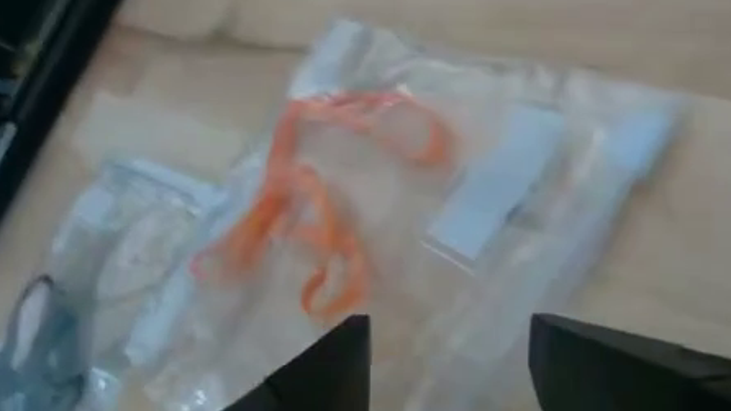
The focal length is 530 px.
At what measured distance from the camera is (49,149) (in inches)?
16.90

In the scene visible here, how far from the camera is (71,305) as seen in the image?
300 millimetres

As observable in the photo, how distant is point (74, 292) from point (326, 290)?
7.71 inches

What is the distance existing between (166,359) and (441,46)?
16.6 centimetres

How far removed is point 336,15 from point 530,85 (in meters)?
0.11

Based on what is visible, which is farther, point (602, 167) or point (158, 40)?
point (158, 40)

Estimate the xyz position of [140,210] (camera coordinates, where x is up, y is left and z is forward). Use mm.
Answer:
(-3, 119, 291)

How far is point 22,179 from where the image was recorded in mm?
441

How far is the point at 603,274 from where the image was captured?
122 mm

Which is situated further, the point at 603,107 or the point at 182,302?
the point at 182,302

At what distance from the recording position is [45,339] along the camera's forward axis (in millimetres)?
288

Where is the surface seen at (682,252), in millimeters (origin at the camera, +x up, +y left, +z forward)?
(-10, -71, 113)

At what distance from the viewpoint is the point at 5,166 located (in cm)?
43.3

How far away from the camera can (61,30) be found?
459mm

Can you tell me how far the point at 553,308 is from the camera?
127mm

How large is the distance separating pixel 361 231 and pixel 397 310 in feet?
0.11

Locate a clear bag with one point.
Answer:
[413, 192]

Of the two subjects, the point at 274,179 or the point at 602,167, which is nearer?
the point at 602,167
